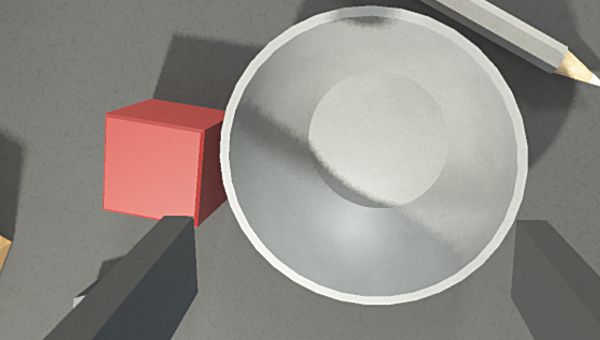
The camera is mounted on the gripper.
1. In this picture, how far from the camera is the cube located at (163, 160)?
0.208m
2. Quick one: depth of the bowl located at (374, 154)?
0.225m
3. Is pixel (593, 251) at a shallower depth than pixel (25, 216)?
Yes
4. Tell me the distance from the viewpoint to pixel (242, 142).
0.208m
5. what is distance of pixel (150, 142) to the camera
0.208m
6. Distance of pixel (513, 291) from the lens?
0.134m
